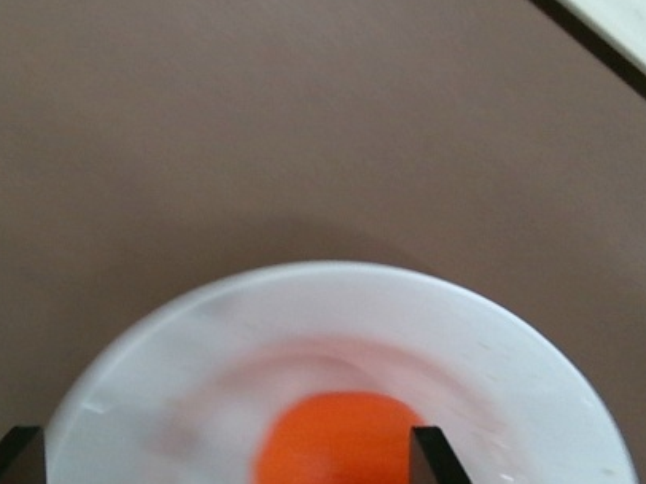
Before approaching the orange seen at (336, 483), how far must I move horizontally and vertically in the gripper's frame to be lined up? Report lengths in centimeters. Right: 3.5 cm, down: 4.4 cm
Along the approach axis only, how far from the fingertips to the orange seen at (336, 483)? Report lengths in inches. 2.2 in
